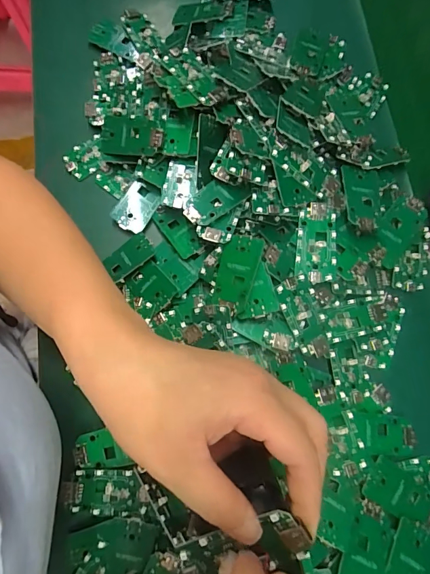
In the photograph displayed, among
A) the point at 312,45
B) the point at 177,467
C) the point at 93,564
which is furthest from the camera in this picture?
the point at 312,45

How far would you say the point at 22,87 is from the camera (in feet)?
3.517

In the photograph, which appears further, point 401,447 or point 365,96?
point 365,96

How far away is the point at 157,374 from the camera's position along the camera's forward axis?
15.8 cm

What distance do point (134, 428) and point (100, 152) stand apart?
0.923ft

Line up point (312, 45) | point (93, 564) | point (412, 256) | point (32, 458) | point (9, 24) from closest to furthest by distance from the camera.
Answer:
point (32, 458) → point (93, 564) → point (412, 256) → point (312, 45) → point (9, 24)

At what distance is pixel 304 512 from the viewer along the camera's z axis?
0.169 meters

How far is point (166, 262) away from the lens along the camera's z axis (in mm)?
323

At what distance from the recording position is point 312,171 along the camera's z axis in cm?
30.9

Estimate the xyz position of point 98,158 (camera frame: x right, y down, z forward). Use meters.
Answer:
(-0.109, -0.120, 0.351)

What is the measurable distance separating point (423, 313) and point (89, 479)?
0.310m

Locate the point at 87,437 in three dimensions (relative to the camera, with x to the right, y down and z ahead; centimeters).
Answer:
(-9.7, 11.5, 28.8)

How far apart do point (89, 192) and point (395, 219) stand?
0.908 feet

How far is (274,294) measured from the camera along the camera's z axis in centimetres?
28.8

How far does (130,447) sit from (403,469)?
0.784ft

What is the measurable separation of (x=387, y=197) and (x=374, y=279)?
0.252 feet

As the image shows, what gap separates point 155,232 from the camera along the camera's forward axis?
338 millimetres

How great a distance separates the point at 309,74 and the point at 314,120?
64mm

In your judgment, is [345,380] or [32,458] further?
[345,380]

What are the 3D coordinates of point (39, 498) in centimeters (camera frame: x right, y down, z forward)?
(-8.6, 10.4, 18.5)

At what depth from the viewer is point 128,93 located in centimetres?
33.7

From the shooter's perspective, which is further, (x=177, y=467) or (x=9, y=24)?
(x=9, y=24)

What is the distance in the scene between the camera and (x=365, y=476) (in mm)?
282
